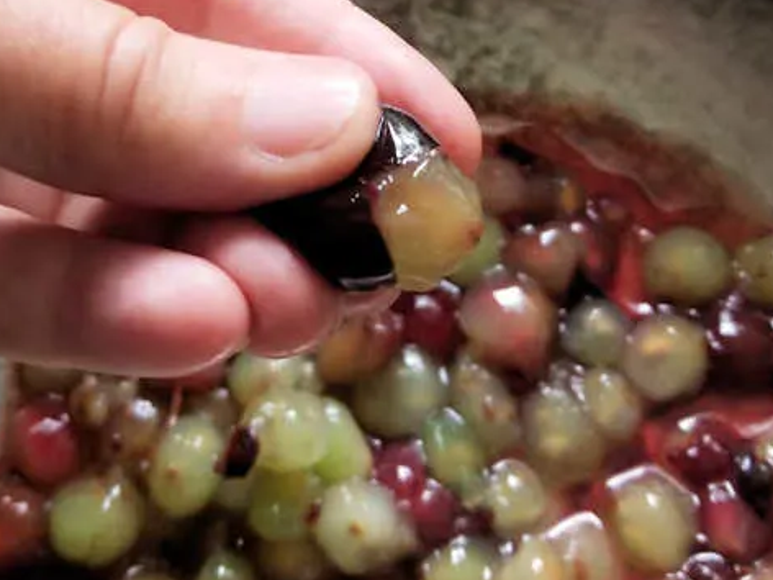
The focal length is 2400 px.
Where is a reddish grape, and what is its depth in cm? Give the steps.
Position in the image: (45, 441)
Edge pixels: (36, 397), (51, 487)
Span in pixels = √((51 − 36)² + (487 − 397)²) = 91 px
Physical span ≈ 1.3 cm
Depth = focal length × physical span ÷ span in pixels = 2400 × 1.3 ÷ 91 = 34.3 cm
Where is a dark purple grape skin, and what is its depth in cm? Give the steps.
Position in the image: (349, 212)
Edge pixels: (311, 266), (413, 118)
Span in pixels = √((413 − 311)² + (266 − 118)²) = 180 px
Physical span ≈ 2.1 cm
Depth = focal length × physical span ÷ span in pixels = 2400 × 2.1 ÷ 180 = 28.0 cm
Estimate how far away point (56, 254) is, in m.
0.304
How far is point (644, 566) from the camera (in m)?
0.331
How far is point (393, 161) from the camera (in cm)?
28.2
